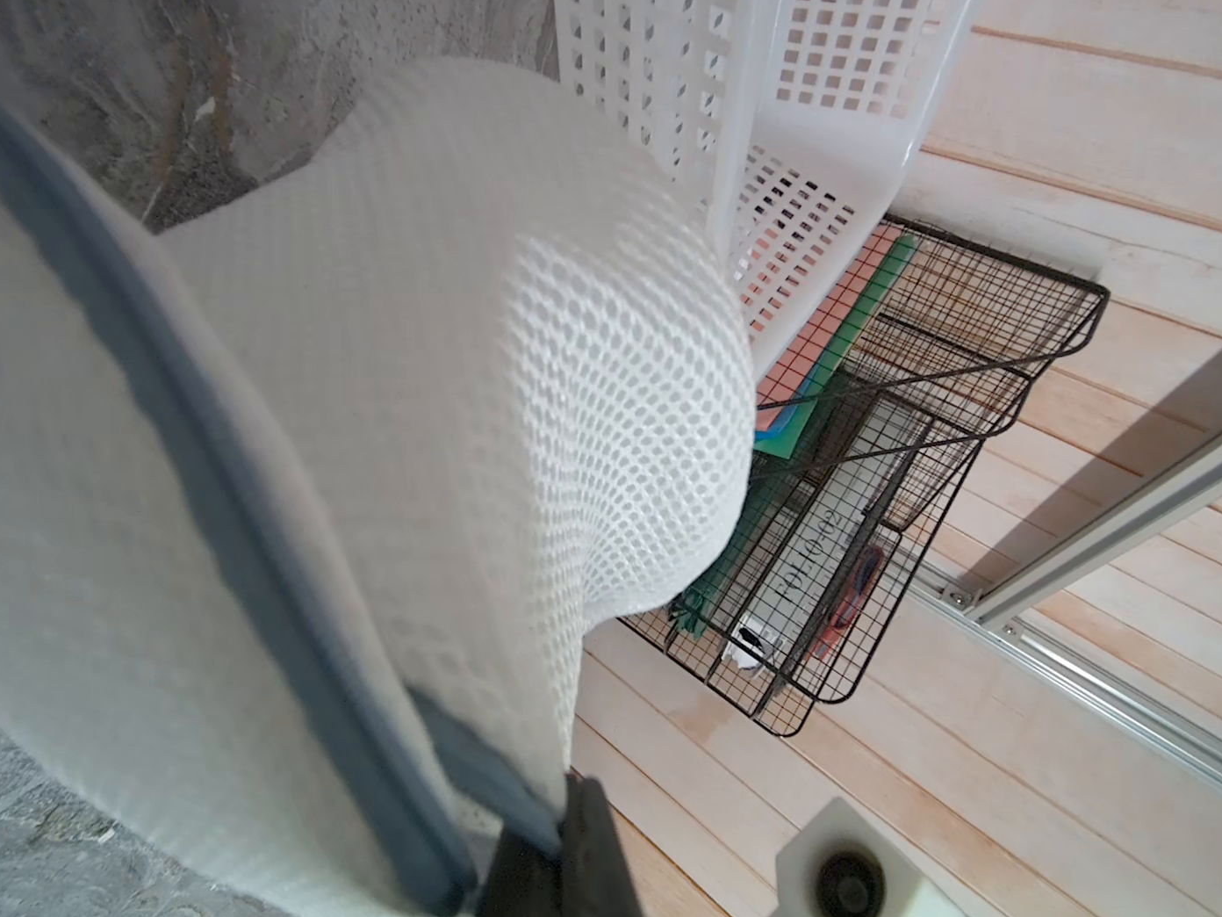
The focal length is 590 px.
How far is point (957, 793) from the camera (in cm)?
67.4
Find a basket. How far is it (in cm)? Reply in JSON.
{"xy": [772, 628], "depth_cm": 51.9}
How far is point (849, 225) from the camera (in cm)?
35.9
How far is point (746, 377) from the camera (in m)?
0.12
